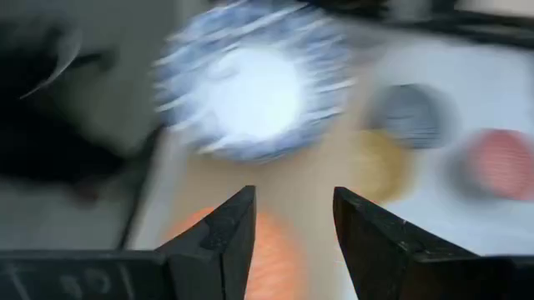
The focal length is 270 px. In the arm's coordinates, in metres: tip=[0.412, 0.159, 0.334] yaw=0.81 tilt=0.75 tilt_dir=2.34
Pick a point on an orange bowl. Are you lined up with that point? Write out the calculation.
Orange bowl: pixel (279, 250)
Spot straight below the gripper: (266, 243)
Error right in the image ~ 0.021 m
Error up in the image ~ -0.009 m
Image right, in the arm's axes = (cos(yaw), sin(yaw)) = (cos(0.81), sin(0.81)) = (0.689, 0.724)
Image up, in the arm's axes = (-sin(yaw), cos(yaw)) = (-0.724, 0.689)
Move = error right * image right + error up * image up = 0.021 * (0.689, 0.724) + (-0.009) * (-0.724, 0.689) = (0.021, 0.009) m
Target = tip + move = (0.412, 0.159) + (0.021, 0.009) = (0.433, 0.168) m
Length of the move = sqrt(0.021**2 + 0.009**2) = 0.023 m
Lined up (within 0.02 m)? 0.023 >= 0.02, so no
